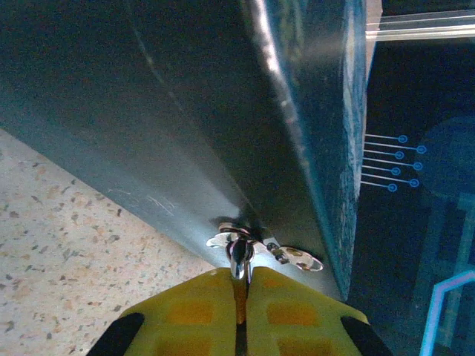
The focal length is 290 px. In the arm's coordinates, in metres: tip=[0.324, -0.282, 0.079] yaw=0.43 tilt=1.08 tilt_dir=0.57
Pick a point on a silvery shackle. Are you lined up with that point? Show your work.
Silvery shackle: at (237, 261)
Going straight down, the gripper lands at: (106, 231)
Error right in the image ≈ -0.005 m, ignoring height (the point only appears right of the landing spot because of the viewpoint)
Error up in the image ≈ 0.012 m, ignoring height (the point only appears below the landing spot because of the viewpoint)
Image right, in the arm's axes = (cos(yaw), sin(yaw)) = (cos(0.43), sin(0.43)) = (0.909, 0.417)
Image up, in the arm's axes = (-sin(yaw), cos(yaw)) = (-0.417, 0.909)
Move = error right × image right + error up × image up = -0.005 × (0.909, 0.417) + 0.012 × (-0.417, 0.909) = (-0.010, 0.009) m
Goal = tip + move = (0.324, -0.282) + (-0.010, 0.009) = (0.314, -0.273) m
Length of the move = √((-0.010)² + 0.009²) = 0.013 m
Lined up (within 0.02 m)? 0.013 < 0.02, so yes
